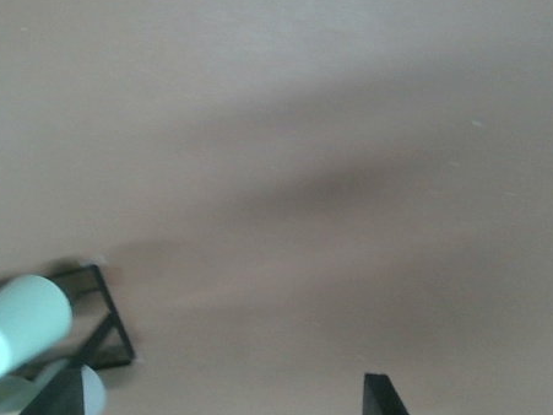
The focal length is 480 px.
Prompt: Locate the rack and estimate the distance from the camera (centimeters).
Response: <103, 319>, 52.4 cm

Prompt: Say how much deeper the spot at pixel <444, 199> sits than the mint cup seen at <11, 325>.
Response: Approx. 9.0 cm.

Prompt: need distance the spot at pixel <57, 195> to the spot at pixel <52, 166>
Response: Approx. 3.3 cm.

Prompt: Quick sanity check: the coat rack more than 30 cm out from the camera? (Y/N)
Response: Can't see any coat rack.

